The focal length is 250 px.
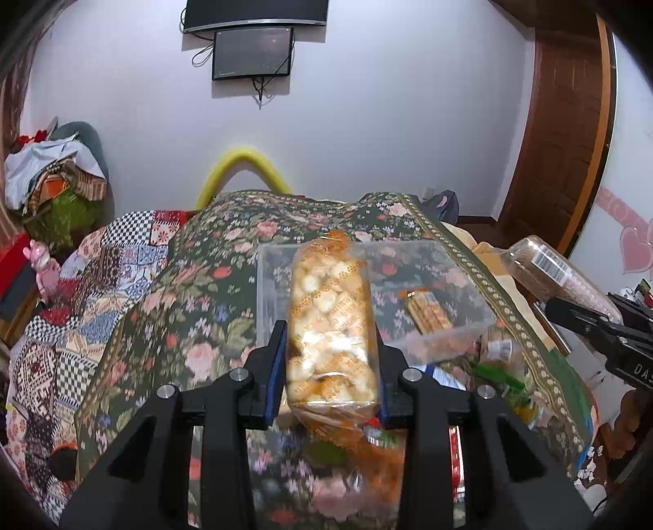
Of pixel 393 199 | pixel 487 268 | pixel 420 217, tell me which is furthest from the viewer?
pixel 393 199

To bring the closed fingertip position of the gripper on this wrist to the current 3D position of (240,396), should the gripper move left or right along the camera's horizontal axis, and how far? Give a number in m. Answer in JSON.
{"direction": "left", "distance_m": 0.027}

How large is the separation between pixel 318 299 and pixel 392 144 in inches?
61.71

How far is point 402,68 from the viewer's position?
1.093 m

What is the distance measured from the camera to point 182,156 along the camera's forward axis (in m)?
1.141

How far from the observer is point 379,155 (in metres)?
1.442

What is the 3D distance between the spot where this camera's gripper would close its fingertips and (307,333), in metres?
0.042

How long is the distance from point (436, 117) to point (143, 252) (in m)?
1.752

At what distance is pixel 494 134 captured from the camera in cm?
146.3

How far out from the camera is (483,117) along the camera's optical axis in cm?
136.5

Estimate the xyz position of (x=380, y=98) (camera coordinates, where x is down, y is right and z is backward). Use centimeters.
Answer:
(-96.1, 31.1, -120.4)

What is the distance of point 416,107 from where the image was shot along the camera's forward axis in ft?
4.179

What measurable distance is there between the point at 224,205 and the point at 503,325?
0.651 metres

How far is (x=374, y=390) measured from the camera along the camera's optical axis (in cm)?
7.6

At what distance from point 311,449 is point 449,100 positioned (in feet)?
6.050

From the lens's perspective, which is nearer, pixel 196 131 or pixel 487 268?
pixel 487 268

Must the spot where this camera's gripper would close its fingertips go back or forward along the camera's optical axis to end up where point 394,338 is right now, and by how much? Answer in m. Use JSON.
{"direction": "forward", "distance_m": 0.165}

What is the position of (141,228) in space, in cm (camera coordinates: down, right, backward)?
(-11.9, -64.3, -68.8)

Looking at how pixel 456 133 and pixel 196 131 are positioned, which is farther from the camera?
pixel 456 133

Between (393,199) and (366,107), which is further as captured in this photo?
(366,107)

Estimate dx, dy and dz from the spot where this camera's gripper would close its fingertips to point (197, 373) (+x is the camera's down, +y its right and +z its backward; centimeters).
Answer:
(8.8, -14.4, -10.3)

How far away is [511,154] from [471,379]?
224.1 cm

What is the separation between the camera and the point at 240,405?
6.5cm

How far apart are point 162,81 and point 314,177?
3.579 feet

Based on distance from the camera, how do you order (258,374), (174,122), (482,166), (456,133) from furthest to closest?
(482,166) → (456,133) → (174,122) → (258,374)

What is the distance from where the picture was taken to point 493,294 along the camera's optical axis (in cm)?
36.7

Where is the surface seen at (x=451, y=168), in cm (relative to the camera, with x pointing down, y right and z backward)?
(-70.2, 91.5, -160.1)
